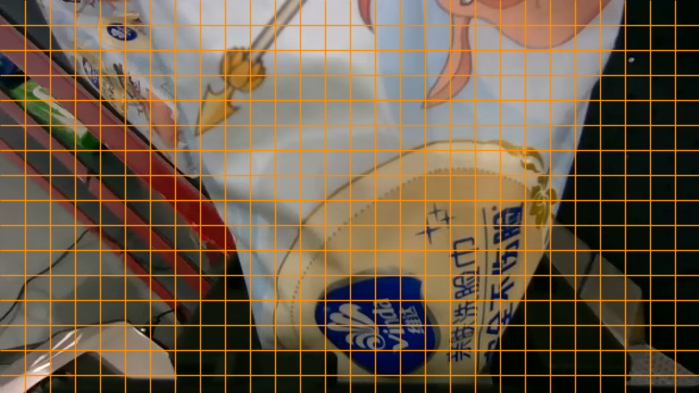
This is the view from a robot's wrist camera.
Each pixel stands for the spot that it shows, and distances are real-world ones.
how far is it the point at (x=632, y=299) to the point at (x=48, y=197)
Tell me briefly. Looks like 1.538 m.
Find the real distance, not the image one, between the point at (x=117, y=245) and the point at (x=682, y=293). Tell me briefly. About 1.305 m apart.
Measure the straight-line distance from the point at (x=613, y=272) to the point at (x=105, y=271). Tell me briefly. That's roughly 1.318 m.
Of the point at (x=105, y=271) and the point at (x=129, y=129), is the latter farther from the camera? no
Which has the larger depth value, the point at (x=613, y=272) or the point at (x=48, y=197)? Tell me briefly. The point at (x=48, y=197) is more distant.
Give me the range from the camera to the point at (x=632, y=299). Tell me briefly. It's roughly 0.452 m from the lens.
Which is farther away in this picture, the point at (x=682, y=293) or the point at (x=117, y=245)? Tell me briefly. the point at (x=117, y=245)
